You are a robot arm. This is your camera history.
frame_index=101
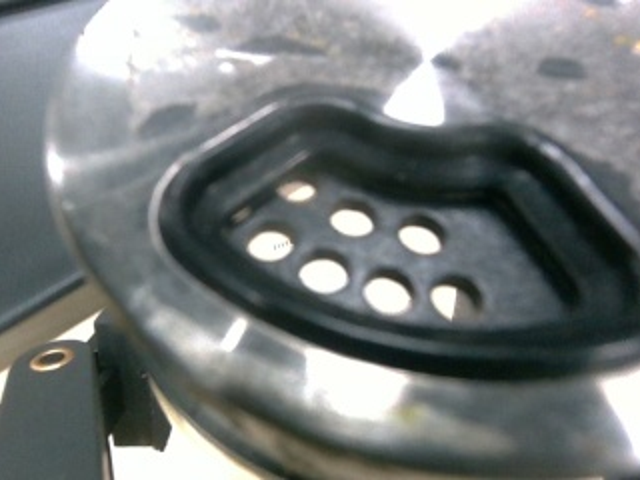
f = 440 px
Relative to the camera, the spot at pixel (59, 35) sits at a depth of 26.2 cm.
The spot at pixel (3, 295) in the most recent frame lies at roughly 16.0 cm from the camera.
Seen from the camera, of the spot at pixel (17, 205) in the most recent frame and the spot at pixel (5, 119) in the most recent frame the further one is the spot at pixel (5, 119) in the most recent frame.
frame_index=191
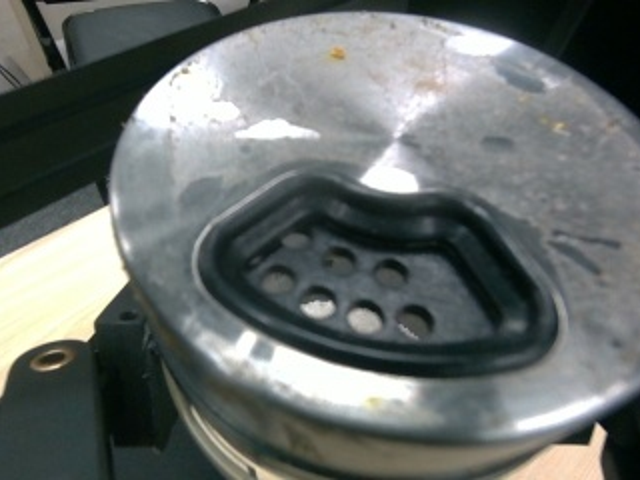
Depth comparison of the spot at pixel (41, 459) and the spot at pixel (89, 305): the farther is the spot at pixel (89, 305).
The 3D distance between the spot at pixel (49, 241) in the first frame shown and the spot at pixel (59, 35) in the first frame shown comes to 16.2 cm.
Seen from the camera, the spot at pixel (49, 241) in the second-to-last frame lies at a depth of 17.8 cm.
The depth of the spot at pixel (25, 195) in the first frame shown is 19.0 cm.
